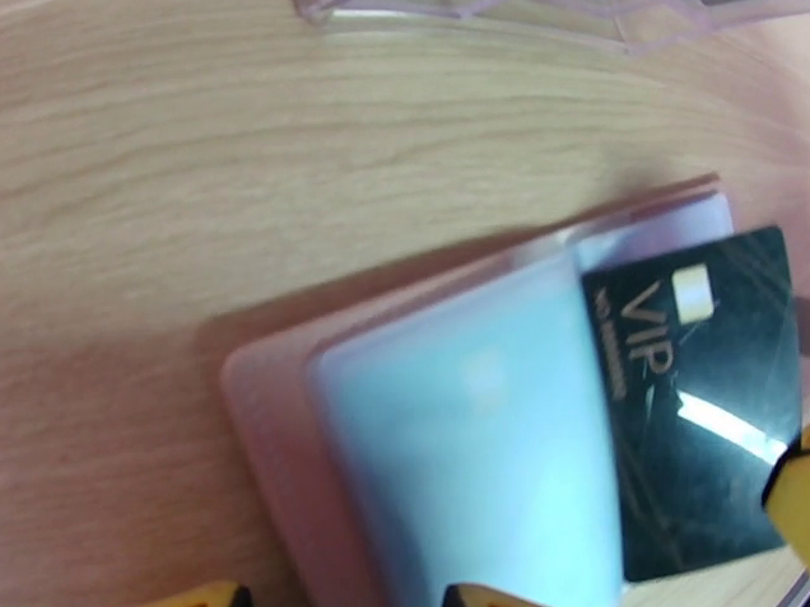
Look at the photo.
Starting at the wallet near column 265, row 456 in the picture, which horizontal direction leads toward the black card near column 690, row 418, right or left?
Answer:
Right
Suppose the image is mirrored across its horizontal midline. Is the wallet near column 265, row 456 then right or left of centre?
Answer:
Left
